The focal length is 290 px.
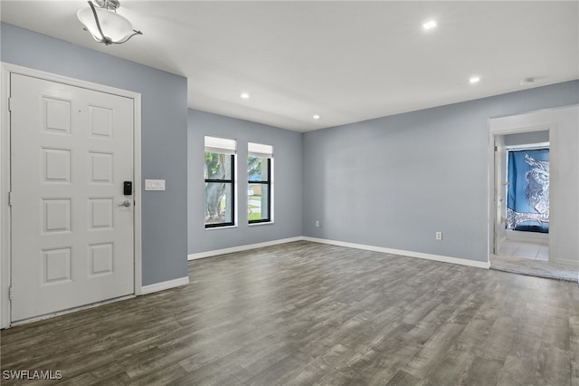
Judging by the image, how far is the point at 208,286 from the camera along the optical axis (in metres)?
3.51

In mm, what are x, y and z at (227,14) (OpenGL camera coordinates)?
(-501, 1438, -2350)

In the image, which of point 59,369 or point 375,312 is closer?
point 59,369

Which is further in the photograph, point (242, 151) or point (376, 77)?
point (242, 151)

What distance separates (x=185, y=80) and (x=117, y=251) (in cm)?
216

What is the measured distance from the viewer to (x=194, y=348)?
212 centimetres

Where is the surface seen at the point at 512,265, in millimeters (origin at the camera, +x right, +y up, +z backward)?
(3484, -1124, -4539)

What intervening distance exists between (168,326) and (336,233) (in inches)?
172

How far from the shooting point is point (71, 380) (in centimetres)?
176

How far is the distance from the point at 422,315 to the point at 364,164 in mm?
3629

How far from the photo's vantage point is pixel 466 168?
4598 millimetres

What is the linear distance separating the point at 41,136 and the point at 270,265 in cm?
317

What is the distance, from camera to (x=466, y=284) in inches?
141

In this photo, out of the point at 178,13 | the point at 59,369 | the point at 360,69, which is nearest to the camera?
the point at 59,369

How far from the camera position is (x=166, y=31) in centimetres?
259

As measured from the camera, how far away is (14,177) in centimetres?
251

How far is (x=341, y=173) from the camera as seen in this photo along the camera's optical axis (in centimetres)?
627

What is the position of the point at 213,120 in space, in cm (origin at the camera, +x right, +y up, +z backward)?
(-139, 134, -534)

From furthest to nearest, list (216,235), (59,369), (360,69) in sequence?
1. (216,235)
2. (360,69)
3. (59,369)

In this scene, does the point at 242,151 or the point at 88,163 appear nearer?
the point at 88,163

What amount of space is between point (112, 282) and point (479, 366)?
3.29 meters

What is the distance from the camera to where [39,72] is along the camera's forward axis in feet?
8.62

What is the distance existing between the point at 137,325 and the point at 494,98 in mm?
5333
